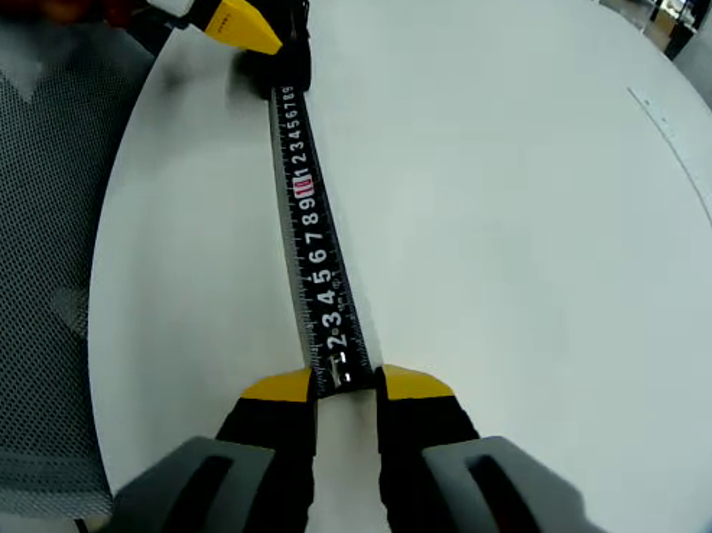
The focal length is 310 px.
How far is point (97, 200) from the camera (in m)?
0.19
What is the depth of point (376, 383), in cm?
10.2
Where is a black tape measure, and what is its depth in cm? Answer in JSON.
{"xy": [322, 299], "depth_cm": 12.6}
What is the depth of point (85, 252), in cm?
16.8
